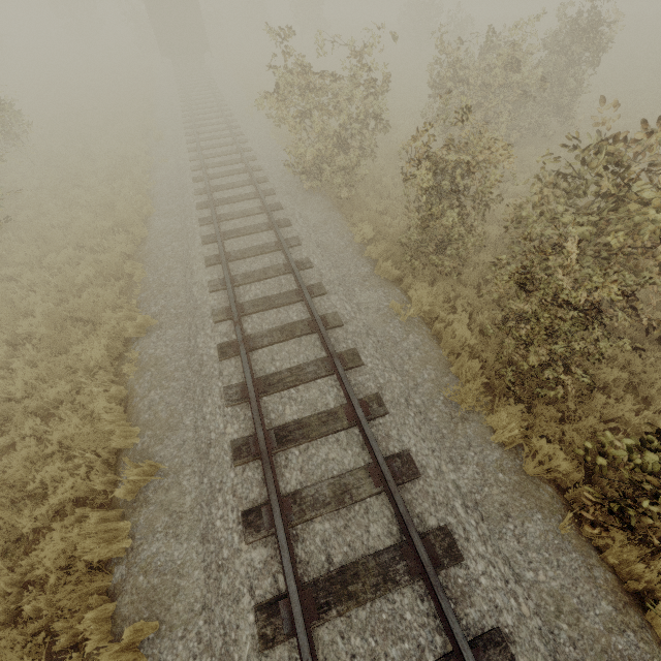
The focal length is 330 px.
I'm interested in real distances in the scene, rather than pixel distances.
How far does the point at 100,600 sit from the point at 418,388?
17.4 ft

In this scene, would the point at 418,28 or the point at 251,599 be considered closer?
the point at 251,599

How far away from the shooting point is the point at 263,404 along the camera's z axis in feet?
18.3

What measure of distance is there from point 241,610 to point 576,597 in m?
3.90

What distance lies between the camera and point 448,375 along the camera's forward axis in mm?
6020

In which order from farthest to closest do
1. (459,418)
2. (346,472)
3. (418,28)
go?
(418,28)
(459,418)
(346,472)

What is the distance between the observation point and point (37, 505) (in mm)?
5230

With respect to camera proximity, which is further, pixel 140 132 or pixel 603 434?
pixel 140 132

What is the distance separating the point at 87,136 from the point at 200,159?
28.3 feet

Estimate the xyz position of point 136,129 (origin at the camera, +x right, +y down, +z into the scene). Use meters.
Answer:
(-9.71, -10.08, 16.58)

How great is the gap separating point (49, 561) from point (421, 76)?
1129 inches

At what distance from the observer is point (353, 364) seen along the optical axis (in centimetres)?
598

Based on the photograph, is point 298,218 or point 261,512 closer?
point 261,512

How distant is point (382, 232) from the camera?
955 cm

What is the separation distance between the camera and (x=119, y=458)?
18.5 ft

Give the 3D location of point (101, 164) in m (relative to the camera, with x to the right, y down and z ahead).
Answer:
(-9.49, -6.87, 13.70)

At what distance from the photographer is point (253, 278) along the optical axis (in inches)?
306

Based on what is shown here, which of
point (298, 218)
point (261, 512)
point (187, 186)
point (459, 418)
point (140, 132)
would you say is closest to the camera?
point (261, 512)

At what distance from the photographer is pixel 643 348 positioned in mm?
6074

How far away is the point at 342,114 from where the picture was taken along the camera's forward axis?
9.55 m

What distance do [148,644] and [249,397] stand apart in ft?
10.1

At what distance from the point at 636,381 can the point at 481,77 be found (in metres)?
9.57
